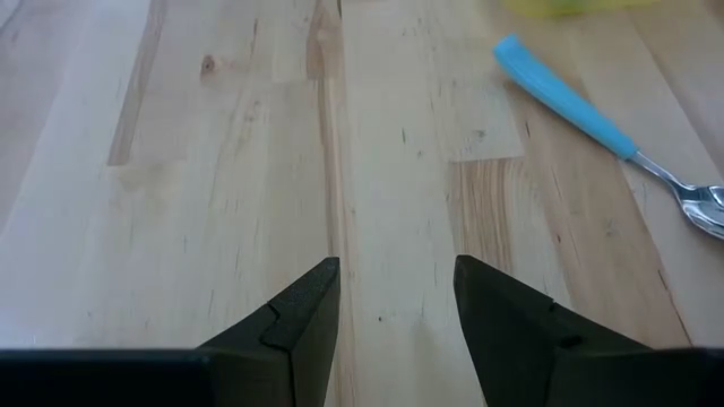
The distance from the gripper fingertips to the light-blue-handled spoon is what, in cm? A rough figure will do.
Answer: 15 centimeters
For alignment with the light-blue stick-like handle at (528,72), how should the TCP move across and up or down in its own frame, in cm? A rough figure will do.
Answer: right by 7 centimeters / up by 6 centimeters
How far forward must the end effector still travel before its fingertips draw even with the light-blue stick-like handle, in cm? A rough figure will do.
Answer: 11 centimeters
